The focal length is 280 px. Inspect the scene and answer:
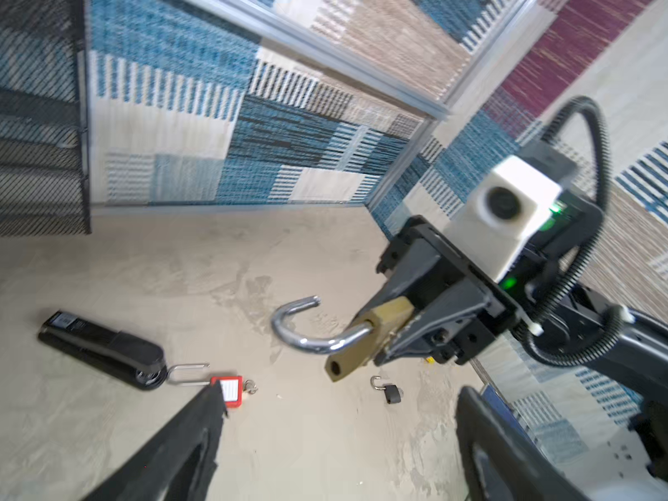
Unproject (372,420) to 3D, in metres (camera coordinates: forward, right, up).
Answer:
(0.539, 0.073, -0.300)

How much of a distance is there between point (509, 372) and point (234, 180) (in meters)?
0.861

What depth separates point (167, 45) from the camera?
40.5 cm

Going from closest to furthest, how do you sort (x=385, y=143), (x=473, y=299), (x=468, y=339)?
(x=473, y=299), (x=468, y=339), (x=385, y=143)

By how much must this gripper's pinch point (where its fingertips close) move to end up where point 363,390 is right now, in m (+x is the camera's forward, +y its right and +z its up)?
(0.470, 0.056, -0.212)

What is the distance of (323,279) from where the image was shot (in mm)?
689

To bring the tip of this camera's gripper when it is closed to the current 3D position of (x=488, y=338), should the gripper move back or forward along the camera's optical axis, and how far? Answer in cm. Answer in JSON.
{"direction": "forward", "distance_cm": 10.0}

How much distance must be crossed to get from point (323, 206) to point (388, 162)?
0.260 metres

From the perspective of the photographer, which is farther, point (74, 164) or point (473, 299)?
point (74, 164)

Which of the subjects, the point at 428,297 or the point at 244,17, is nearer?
the point at 428,297

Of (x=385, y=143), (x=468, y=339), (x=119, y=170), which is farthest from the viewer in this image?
(x=385, y=143)

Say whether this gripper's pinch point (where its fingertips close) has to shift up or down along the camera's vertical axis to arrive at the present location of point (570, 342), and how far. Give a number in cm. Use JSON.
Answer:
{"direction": "down", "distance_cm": 3.0}

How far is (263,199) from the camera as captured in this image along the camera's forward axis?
2.465ft

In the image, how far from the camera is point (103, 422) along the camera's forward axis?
35.8 centimetres

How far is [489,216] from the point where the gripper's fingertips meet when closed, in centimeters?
13.1

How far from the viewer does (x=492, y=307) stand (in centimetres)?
19.4

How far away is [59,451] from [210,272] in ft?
0.947

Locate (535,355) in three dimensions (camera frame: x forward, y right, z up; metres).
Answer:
(0.260, 0.188, -0.091)

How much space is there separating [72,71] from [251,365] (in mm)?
466

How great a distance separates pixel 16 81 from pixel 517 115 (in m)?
0.925

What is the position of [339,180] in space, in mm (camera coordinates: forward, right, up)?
(862, 17, 204)

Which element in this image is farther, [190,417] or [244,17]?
[244,17]

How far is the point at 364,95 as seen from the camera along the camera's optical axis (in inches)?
25.72

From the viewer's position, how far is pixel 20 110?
14.65 inches

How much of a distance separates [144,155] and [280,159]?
0.275 meters

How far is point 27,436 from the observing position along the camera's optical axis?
32.3 cm

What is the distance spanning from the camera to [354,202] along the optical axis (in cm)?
99.7
